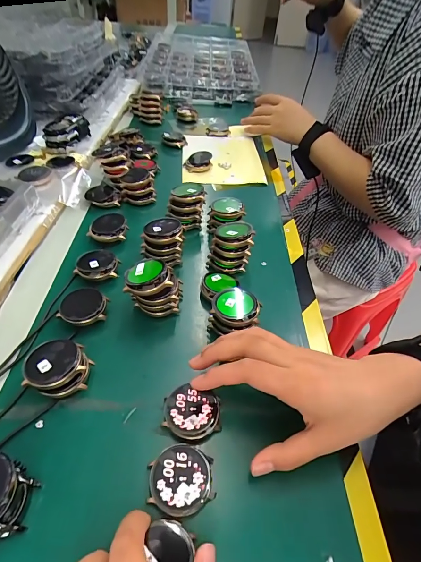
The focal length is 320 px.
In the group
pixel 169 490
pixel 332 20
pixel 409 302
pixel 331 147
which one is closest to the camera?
pixel 169 490

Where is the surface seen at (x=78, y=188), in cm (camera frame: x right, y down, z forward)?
(-19.9, -13.9, 47.6)

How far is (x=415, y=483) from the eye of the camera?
13.11 inches

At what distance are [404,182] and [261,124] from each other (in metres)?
0.307

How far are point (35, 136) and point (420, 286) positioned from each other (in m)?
1.548

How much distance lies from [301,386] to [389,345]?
115mm

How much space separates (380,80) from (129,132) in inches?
17.27

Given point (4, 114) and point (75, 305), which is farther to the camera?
point (4, 114)

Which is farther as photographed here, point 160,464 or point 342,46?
point 342,46

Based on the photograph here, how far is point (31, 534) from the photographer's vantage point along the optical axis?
210 mm

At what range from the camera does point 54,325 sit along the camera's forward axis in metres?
0.314

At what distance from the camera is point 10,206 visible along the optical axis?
15.35 inches

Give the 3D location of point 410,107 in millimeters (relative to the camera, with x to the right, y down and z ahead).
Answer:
(276, -239, 438)

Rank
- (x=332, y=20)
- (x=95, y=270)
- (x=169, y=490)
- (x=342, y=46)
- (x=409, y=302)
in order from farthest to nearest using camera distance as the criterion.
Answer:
(x=409, y=302)
(x=342, y=46)
(x=332, y=20)
(x=95, y=270)
(x=169, y=490)

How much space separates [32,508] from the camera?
0.718ft

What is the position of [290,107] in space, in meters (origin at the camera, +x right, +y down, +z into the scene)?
(0.155, -0.336, 0.615)

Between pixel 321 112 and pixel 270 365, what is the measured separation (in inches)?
39.62

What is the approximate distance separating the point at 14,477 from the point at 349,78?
790mm

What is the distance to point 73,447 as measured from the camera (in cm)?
25.0

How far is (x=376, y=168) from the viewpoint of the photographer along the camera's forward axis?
486 mm

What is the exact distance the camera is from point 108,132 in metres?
0.621

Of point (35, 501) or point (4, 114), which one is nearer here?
point (35, 501)

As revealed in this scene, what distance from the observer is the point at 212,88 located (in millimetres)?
790
